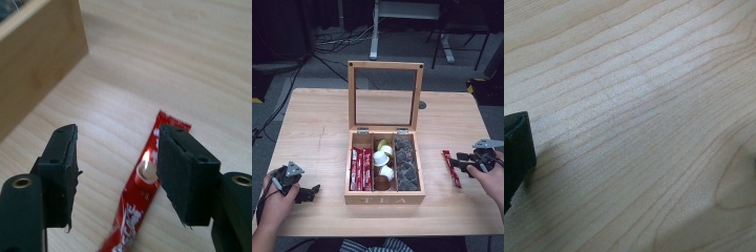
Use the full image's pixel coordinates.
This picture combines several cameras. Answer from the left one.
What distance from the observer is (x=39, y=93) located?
0.202 metres

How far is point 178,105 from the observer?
20.1 cm

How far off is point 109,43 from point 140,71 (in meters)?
0.054

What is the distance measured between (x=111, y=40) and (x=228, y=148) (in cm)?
15.9

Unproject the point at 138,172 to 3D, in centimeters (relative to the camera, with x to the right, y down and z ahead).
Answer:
(0.8, 3.2, 16.0)

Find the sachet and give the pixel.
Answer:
[136,197]

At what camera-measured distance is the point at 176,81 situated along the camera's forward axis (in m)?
0.215

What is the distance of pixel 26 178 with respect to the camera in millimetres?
66

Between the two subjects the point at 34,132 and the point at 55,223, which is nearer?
the point at 55,223

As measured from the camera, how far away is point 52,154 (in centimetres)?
7.3

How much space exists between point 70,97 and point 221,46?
15.6cm

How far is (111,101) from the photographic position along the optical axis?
0.675 ft

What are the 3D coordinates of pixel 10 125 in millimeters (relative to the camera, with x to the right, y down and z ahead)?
(-100, 0, 187)

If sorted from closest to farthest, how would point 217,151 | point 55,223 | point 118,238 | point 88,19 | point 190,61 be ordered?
point 55,223 < point 118,238 < point 217,151 < point 190,61 < point 88,19

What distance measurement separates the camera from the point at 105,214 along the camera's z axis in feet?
0.513

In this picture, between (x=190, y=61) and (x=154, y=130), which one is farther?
(x=190, y=61)

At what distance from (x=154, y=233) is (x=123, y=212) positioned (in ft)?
0.082

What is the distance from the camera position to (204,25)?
25.4 centimetres
